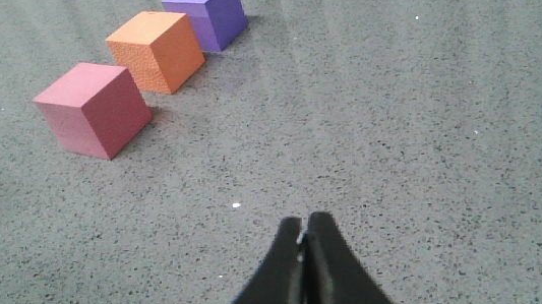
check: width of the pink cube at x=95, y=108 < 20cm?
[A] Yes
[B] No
A
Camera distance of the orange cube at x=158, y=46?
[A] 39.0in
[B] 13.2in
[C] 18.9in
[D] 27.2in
C
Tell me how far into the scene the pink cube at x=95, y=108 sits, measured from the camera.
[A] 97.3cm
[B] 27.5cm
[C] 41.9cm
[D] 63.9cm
C
